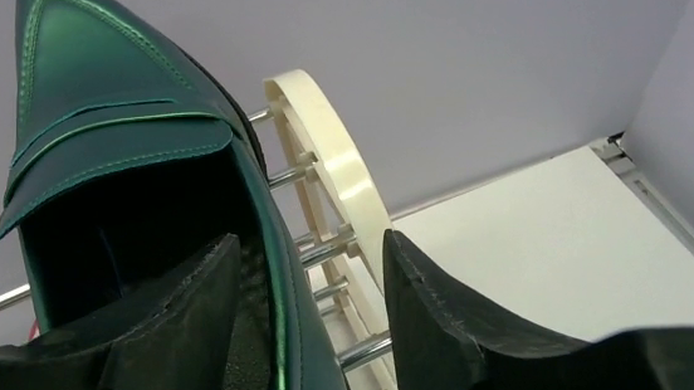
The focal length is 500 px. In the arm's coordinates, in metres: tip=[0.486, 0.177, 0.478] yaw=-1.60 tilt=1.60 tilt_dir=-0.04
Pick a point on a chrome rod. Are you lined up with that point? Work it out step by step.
Chrome rod: pixel (377, 346)
Spot straight below the gripper: (355, 367)
Gap right in the picture: about 0.011 m
Gap up in the picture: about 0.009 m
Picture right, in the arm's axes = (cos(yaw), sin(yaw)) = (cos(-1.60), sin(-1.60)) = (-0.029, -1.000)
Picture up, in the arm's axes = (-sin(yaw), cos(yaw)) = (1.000, -0.029)
Move = gap right * picture right + gap up * picture up = 0.011 * (-0.029, -1.000) + 0.009 * (1.000, -0.029) = (0.009, -0.011) m
Goal = tip + move = (0.486, 0.177) + (0.009, -0.011) = (0.495, 0.166) m
Length of the move = sqrt(0.009^2 + (-0.011)^2) = 0.014 m
Lined up (within 0.02 m)? 0.014 < 0.02, so yes
